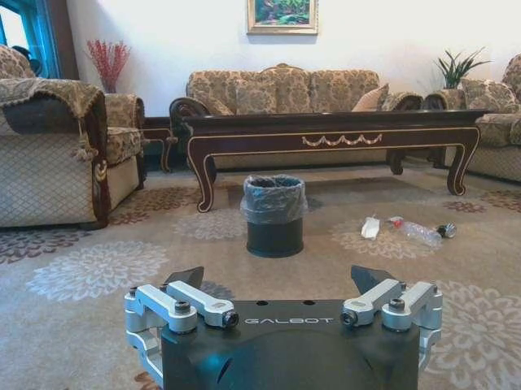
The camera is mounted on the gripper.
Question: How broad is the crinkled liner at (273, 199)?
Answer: 0.8 feet

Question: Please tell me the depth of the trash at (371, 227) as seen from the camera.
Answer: 4.6 feet

